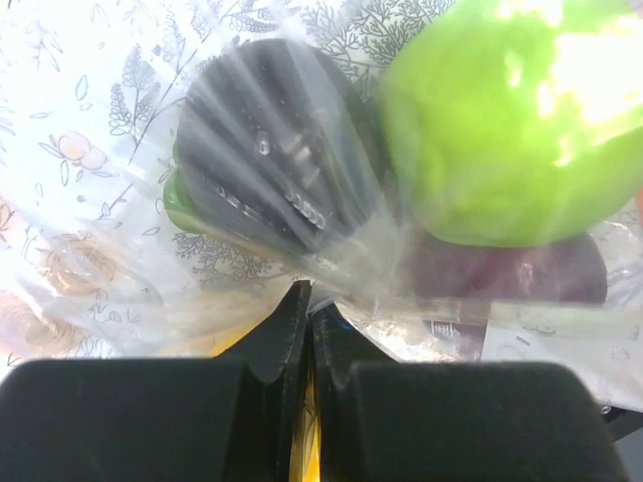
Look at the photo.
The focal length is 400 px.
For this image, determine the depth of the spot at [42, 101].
137 mm
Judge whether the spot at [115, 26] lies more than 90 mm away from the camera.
yes
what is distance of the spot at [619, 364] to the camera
267 mm
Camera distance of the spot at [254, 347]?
85 mm
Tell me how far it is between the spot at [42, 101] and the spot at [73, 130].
13 mm
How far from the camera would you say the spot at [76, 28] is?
129 mm
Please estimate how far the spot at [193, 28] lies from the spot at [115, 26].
26 mm
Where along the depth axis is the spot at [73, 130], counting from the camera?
143 mm
